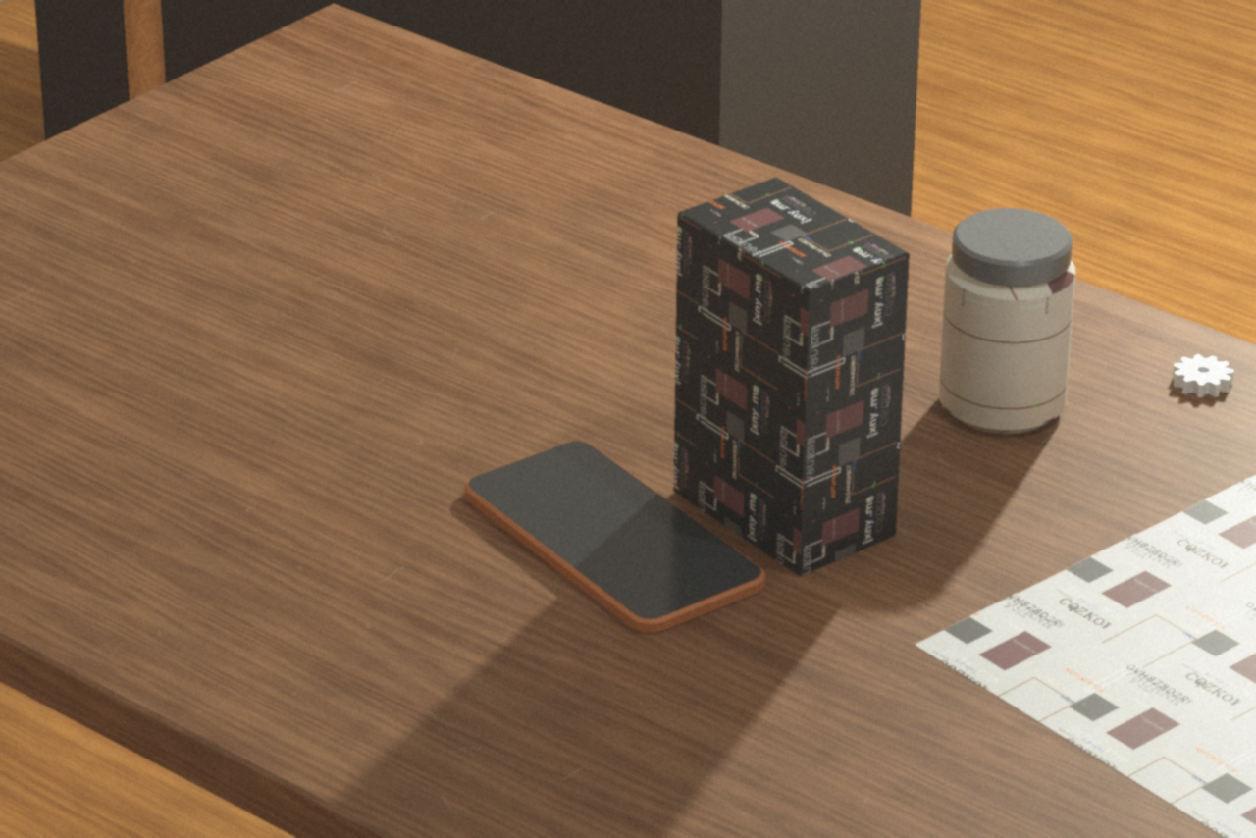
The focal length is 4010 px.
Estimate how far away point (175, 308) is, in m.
2.18
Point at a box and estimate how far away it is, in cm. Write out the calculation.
Location: (789, 373)
Opposite edges: (787, 567), (794, 187)
Apparent size = sqrt((794 - 787)^2 + (567 - 187)^2) = 380 px
Actual size: about 18.5 cm
Depth = focal length * actual size / apparent size = 4010 * 18.5 / 380 = 195.2 cm
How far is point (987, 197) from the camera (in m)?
3.60
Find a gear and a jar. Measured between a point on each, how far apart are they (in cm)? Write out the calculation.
Gear: at (1202, 376), depth: about 210.5 cm
Jar: at (1007, 321), depth: about 202.8 cm
Offset across the image: about 11.3 cm
Depth offset = 210.5 - 202.8 = 7.7 cm
Total distance = sqrt(offset across the image^2 + depth offset^2) = sqrt(11.3^2 + 7.7^2) = 13.7 cm
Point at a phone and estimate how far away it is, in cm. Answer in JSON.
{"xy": [614, 537], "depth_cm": 196.5}
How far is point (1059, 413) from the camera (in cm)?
207.3
